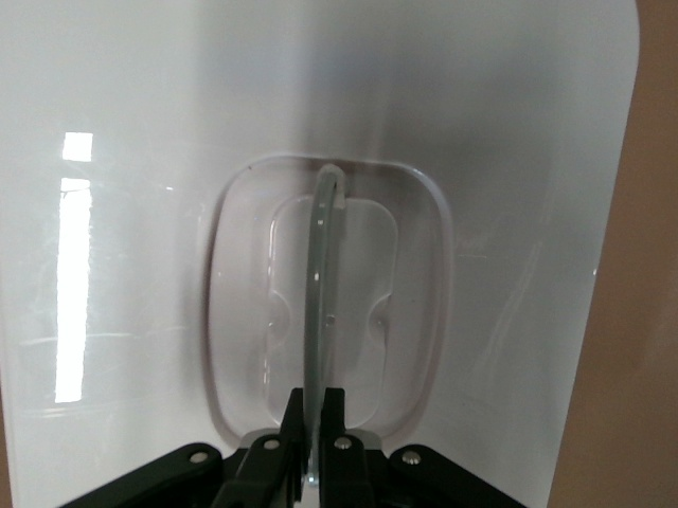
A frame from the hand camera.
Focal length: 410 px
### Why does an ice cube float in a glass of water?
Ice floats because it is less dense than liquid water.

### Does the spot at (195, 161) fall at a range of less than 9.5 cm from the camera?
No.

### I'd like the distance from the camera to the spot seen at (138, 127). I need it in centimeters. Just the number.
17.7

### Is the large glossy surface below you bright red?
No, it is white.

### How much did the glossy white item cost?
Can't tell from the photo

### Where along the depth axis is the spot at (24, 323), counting from the camera? I need it in centimeters. Just the number.
18.4

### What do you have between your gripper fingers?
A thin, clear piece, seen edge-on

